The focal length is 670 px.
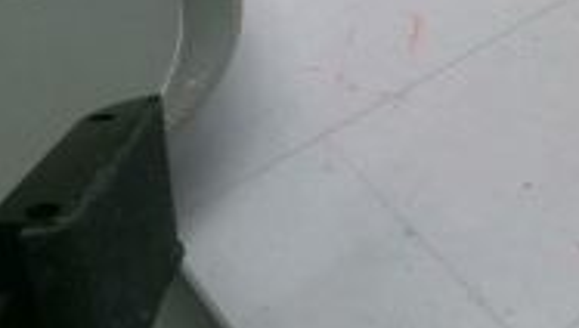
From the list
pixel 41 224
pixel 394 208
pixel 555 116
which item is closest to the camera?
pixel 41 224

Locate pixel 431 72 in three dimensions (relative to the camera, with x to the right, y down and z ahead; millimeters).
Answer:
(50, -32, 235)

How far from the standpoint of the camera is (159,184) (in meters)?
0.11

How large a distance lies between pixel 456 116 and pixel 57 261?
170mm

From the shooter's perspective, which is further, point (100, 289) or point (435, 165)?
point (435, 165)

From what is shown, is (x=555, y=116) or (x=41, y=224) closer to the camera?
(x=41, y=224)

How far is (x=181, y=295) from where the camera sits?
147mm

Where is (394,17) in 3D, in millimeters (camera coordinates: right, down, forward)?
(40, -55, 252)

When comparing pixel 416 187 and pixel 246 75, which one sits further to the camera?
pixel 246 75

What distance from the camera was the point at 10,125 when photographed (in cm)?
21.4

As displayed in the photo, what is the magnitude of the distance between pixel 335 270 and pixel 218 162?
51 mm

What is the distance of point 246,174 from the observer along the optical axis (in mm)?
207

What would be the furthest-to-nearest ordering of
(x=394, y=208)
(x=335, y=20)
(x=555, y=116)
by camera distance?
(x=335, y=20), (x=555, y=116), (x=394, y=208)

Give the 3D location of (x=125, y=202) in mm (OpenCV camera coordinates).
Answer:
(-22, 5, 92)

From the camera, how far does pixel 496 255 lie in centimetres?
19.2

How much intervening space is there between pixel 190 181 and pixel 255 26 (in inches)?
2.77

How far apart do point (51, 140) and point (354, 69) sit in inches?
3.95

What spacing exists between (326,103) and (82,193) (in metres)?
0.15

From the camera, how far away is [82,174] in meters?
0.09

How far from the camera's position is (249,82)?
0.23m

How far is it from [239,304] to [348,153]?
0.06 metres

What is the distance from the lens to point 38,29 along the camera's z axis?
0.24 metres

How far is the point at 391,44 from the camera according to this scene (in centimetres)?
24.3
